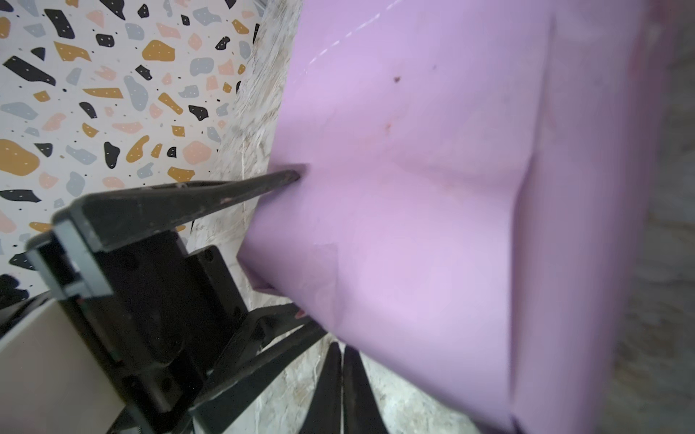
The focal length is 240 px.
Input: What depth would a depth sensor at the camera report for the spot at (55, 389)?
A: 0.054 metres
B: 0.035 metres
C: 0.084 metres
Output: C
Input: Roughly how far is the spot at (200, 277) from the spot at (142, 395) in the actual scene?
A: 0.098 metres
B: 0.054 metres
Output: B
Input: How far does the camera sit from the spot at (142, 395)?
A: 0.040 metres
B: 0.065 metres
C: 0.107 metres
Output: C
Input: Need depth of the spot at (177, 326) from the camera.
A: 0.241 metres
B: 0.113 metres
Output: B
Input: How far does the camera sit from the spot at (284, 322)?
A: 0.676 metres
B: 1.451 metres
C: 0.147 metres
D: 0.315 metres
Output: C
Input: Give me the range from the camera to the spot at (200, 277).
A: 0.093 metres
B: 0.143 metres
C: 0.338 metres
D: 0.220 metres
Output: B
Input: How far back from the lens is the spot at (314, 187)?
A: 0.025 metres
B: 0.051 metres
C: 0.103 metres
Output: C
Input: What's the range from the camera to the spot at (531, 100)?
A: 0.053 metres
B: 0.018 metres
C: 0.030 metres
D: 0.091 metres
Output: A
